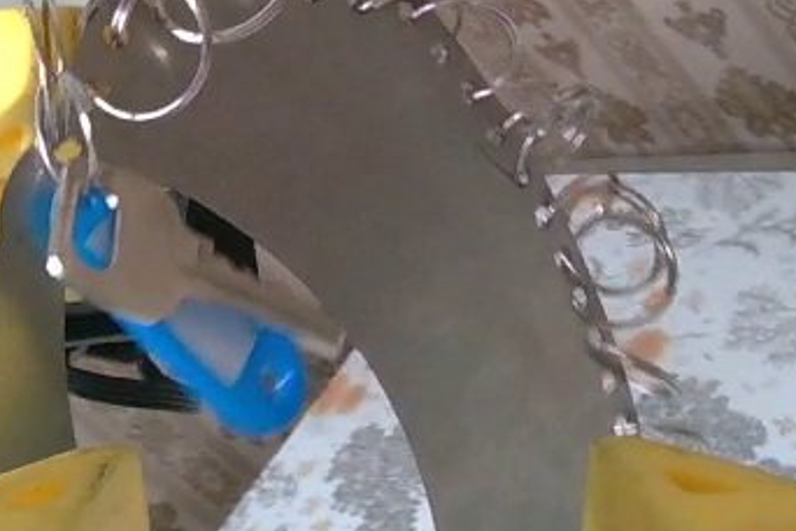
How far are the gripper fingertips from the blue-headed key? The blue-headed key sits 0.044 m from the gripper's fingertips.
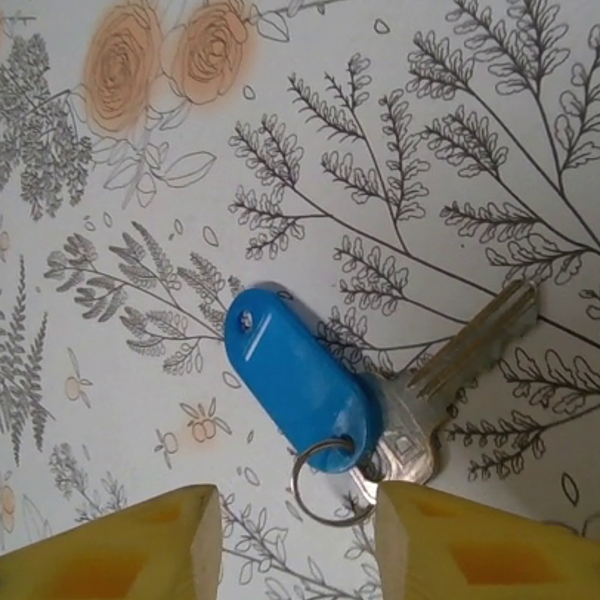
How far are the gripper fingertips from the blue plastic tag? The blue plastic tag sits 0.032 m from the gripper's fingertips.
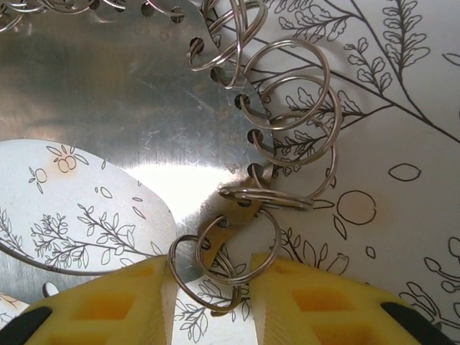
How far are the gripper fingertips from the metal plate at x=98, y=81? The metal plate at x=98, y=81 sits 0.068 m from the gripper's fingertips.
